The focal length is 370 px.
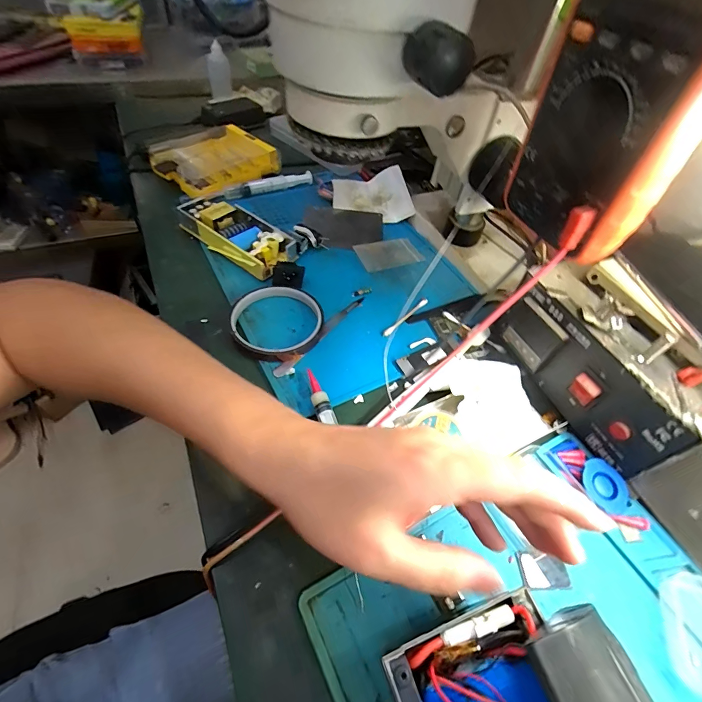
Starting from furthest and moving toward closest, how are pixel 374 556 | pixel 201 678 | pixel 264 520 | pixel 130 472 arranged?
pixel 130 472
pixel 201 678
pixel 264 520
pixel 374 556

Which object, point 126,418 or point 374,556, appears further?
point 126,418

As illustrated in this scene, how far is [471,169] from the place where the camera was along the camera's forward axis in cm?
34.1

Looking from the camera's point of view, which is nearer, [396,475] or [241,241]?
[396,475]

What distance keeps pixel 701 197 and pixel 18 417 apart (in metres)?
1.403

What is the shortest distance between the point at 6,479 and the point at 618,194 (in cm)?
132.9

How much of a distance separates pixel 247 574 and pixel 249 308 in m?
0.225

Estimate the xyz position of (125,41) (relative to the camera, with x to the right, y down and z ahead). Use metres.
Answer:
(-0.382, -0.525, 0.632)

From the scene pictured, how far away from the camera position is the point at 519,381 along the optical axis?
336mm

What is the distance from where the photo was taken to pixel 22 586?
904 millimetres

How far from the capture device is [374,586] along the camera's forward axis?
231mm

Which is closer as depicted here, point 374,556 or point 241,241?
point 374,556

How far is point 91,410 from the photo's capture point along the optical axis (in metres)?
1.043

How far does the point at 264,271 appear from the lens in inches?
15.15

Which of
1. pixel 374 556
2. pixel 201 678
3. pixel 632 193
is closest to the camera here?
pixel 374 556

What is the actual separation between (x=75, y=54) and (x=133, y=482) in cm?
98.1

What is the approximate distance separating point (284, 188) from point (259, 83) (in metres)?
0.324

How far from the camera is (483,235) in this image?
17.68 inches

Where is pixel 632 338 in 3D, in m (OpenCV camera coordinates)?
(0.206, -0.009, 0.272)

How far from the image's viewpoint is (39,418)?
0.981 metres

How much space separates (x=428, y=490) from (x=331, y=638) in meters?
0.121

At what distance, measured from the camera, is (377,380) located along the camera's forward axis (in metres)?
0.326

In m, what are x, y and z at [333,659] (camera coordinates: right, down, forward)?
(-0.010, 0.170, 0.206)
